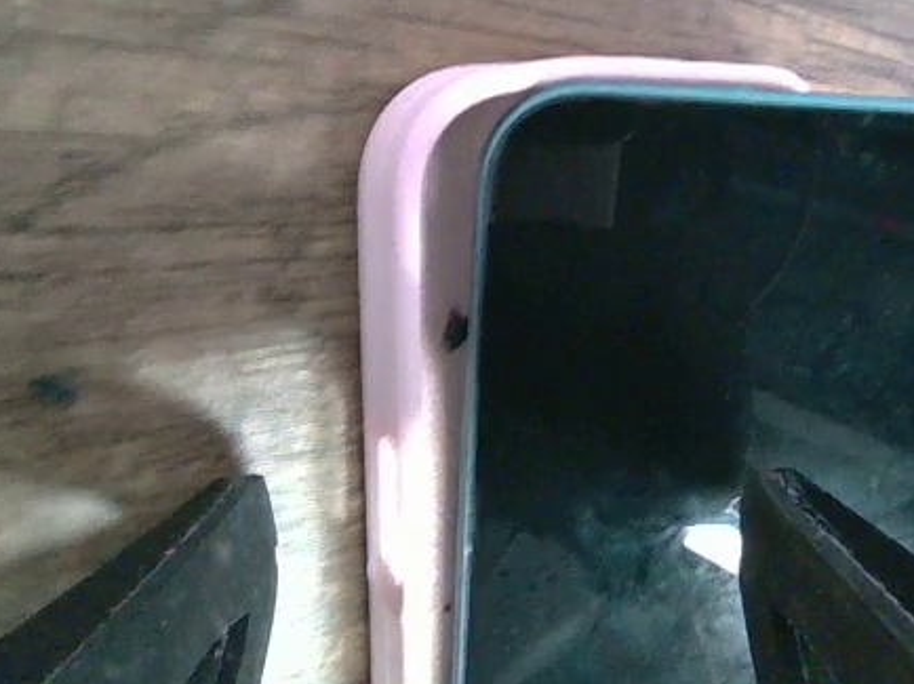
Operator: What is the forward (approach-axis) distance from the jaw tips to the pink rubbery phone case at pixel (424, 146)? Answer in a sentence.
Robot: Along the tool axis, the pink rubbery phone case sits beyond the tool tip by 17 millimeters.
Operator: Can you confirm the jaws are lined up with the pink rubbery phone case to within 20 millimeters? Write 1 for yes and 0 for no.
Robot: 0
